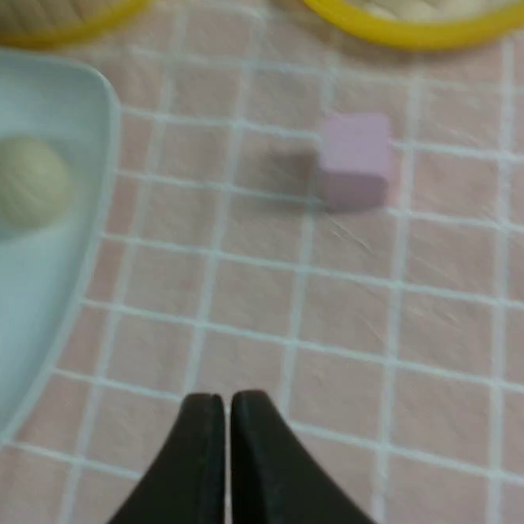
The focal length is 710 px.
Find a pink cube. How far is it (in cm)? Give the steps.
Position in the image: (355, 155)
Edges: (356, 114), (356, 210)
Size in pixels = 210 - 114 = 96 px
Actual size: about 5.0 cm
Depth = focal length * actual size / size in pixels = 710 * 5.0 / 96 = 37.0 cm
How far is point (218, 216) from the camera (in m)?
0.400
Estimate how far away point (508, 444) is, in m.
0.327
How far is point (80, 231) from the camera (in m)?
0.403
